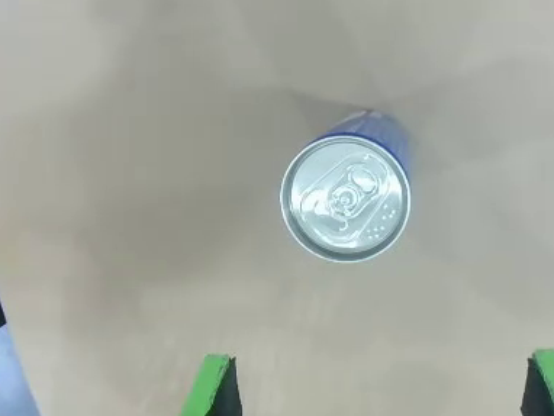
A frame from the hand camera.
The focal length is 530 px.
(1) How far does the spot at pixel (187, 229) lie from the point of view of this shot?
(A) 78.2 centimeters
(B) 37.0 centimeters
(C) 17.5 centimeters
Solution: (B)
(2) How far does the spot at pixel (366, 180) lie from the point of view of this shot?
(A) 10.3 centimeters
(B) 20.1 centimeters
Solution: (B)
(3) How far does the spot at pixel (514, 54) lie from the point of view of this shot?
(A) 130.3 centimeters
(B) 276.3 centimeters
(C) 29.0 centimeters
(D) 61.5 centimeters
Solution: (C)
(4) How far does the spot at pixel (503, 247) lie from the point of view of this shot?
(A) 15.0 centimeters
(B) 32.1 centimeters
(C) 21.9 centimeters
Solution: (B)
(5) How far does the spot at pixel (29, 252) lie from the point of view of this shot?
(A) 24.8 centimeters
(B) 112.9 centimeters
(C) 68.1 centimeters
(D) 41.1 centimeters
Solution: (D)
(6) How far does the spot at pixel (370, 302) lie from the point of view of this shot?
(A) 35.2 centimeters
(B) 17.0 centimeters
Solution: (A)
